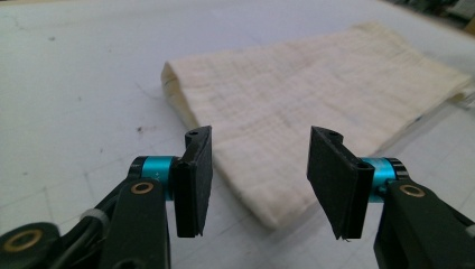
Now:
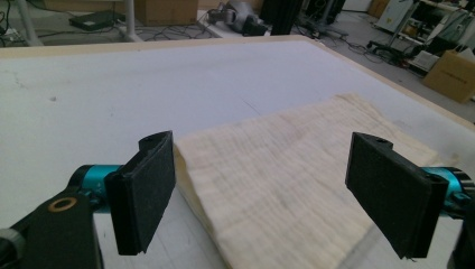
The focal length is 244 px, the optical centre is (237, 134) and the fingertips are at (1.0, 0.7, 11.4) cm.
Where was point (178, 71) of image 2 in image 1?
[179, 10]
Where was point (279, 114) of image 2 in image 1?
[286, 43]
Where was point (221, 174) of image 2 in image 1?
[218, 94]
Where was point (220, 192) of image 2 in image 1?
[216, 110]
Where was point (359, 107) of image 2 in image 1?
[379, 35]
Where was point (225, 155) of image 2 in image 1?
[224, 77]
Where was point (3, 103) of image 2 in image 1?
[4, 43]
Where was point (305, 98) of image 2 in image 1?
[317, 31]
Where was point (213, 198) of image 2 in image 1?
[209, 115]
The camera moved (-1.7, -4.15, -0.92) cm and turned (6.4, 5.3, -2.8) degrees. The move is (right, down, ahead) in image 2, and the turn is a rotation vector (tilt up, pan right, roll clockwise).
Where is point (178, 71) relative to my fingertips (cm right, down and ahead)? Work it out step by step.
Same point in image 1: (179, 10)
Lens distortion: small
Without the rotation = (179, 10) rotated by (-6.4, -5.3, 2.8) degrees = (163, 37)
Shift in y = 37 - 71 = -34 px
Pixels from centre = 37 - 134 = -97 px
Depth = (focal length * move down - pixels from centre * move ahead) / shift = (244 * (-4.15) - (-97) * (-0.92)) / (-34) = (-1012.6 - 89.24) / (-34) = -1101.84 / (-34) = 32.4 cm
Right of the camera = (x - centre x) * depth / focal length = (178 - 237) * 32.4 / 244 = -7.8 cm
Down from the camera = (y - centre y) * depth / focal length = (71 - 134) * 32.4 / 244 = -8.4 cm
Offset = (right, down, depth) - fingertips = (-7.8, -8.4, 32.4) - (1.0, 0.7, 11.4) = (-8.8, -9.1, 21.0) cm
Between the fingers? no
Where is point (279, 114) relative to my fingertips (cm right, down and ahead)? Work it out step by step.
Same point in image 1: (286, 43)
Lens distortion: small
Without the rotation = (286, 43) rotated by (-6.4, -5.3, 2.8) degrees = (265, 76)
Shift in y = 76 - 114 = -38 px
Pixels from centre = 76 - 134 = -58 px
Depth = (focal length * move down - pixels from centre * move ahead) / shift = (244 * (-4.15) - (-58) * (-0.92)) / (-38) = (-1012.6 - 53.36) / (-38) = -1065.96 / (-38) = 28.1 cm
Right of the camera = (x - centre x) * depth / focal length = (279 - 237) * 28.1 / 244 = 4.8 cm
Down from the camera = (y - centre y) * depth / focal length = (114 - 134) * 28.1 / 244 = -2.3 cm
Offset = (right, down, depth) - fingertips = (4.8, -2.3, 28.1) - (1.0, 0.7, 11.4) = (3.8, -3.0, 16.7) cm
Between the fingers? no
